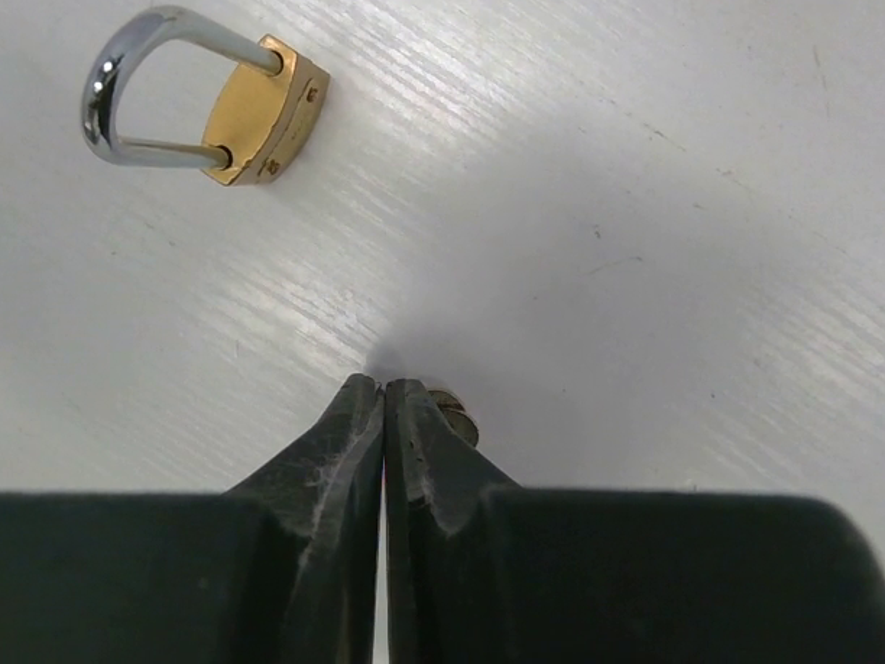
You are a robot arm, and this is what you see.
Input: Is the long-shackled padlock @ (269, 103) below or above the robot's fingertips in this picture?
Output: In the picture, the long-shackled padlock @ (269, 103) is above the robot's fingertips.
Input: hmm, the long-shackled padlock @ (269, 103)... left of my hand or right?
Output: My answer: left.
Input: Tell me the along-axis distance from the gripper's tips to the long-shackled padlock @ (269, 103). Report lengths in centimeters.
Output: Something like 2.5 centimeters.
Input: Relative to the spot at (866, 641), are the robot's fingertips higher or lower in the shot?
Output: In the shot, the robot's fingertips appear higher than the spot at (866, 641).
